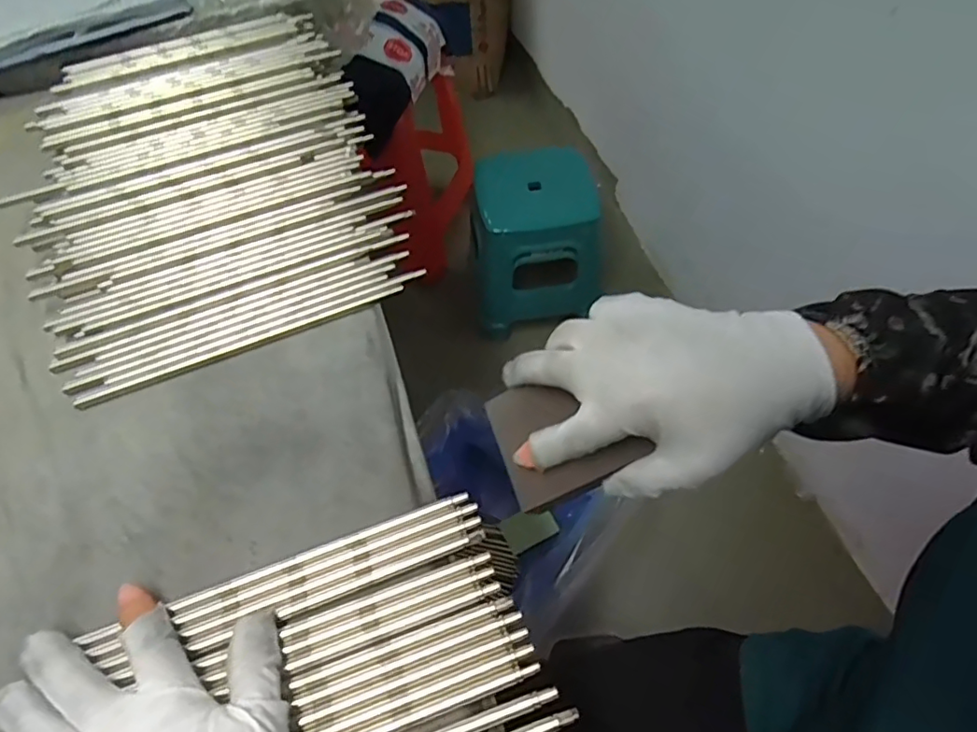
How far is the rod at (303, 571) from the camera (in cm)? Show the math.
Opposite edges: (84, 651), (473, 504)
Real span ~ 22.3 cm
Apparent span = sqrt((473 - 84)**2 + (651 - 504)**2) = 416 px
Focal length ~ 570 px
Distance = focal length * real span / apparent span = 570 * 22.3 / 416 = 30.6 cm
